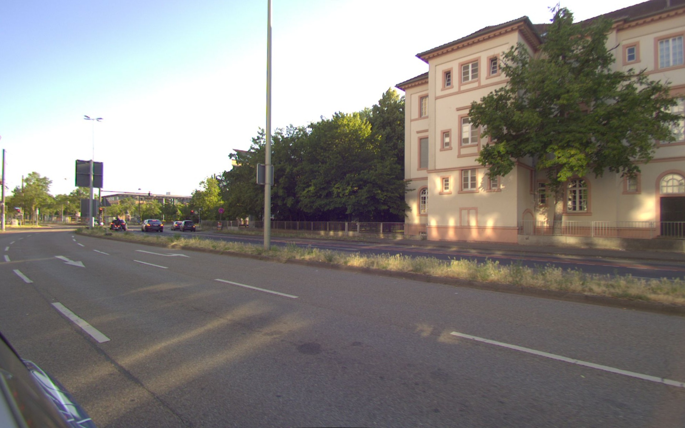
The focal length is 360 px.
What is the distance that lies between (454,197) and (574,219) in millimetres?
7264

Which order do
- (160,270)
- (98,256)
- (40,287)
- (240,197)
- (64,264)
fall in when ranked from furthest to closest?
(240,197)
(98,256)
(64,264)
(160,270)
(40,287)

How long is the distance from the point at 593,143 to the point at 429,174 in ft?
41.2

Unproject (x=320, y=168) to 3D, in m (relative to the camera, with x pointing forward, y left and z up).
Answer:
(29.11, 1.34, 3.52)

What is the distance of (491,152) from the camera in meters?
18.4

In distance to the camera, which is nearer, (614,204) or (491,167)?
(491,167)

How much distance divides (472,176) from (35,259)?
22.6 meters

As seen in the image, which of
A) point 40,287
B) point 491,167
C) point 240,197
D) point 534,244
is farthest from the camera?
point 240,197

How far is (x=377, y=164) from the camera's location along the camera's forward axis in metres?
29.9

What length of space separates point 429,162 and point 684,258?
13.9 metres

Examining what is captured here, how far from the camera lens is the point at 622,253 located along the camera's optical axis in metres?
16.6

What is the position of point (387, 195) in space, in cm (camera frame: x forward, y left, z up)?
(2876, -407, 138)

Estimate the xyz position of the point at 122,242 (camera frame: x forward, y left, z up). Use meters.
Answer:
(22.47, 13.58, -1.83)

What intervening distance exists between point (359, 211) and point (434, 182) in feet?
24.8

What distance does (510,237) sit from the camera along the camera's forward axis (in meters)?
21.1

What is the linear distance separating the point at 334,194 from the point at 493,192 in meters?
12.8

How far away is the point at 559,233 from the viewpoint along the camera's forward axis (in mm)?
20499

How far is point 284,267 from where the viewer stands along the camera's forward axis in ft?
35.2

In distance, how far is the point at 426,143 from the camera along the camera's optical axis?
96.9 feet

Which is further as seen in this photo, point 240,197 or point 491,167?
point 240,197

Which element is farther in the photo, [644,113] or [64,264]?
[644,113]

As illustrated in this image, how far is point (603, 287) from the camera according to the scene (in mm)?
6311

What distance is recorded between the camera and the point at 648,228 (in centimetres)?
2005
